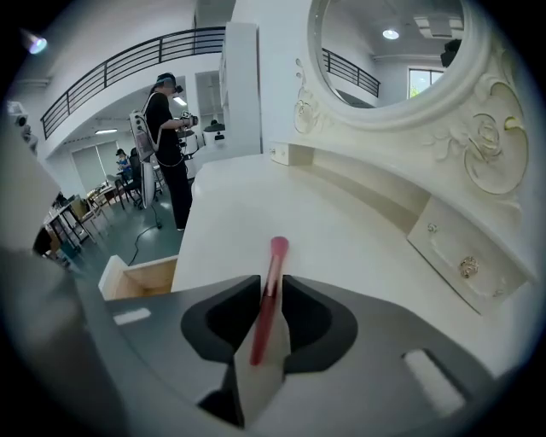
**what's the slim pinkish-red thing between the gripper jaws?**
It's a brush that looks like a makeup brush.

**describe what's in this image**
A wrist or gripper camera looks over a white vanity with carved trim, with dark gripper jaws around a small pink item in front and a person in dark clothes wearing gear standing in a bright room with a railed upper level behind.

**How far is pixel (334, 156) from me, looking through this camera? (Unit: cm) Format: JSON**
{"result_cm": 35.2}

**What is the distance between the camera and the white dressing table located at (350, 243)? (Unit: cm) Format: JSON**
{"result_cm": 15.0}

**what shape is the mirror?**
It looks round or oval, though the top is cut off.

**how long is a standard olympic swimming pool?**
It's 50 metres long.

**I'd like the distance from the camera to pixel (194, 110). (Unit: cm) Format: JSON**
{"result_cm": 201.0}

